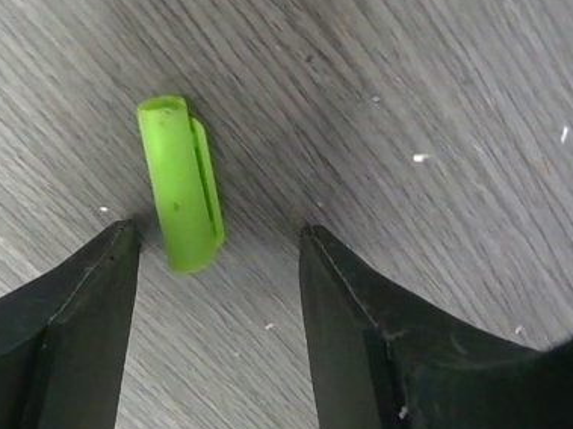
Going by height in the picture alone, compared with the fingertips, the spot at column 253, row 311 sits lower.
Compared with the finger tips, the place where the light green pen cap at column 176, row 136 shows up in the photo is higher.
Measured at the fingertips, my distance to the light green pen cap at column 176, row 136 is 3 cm.
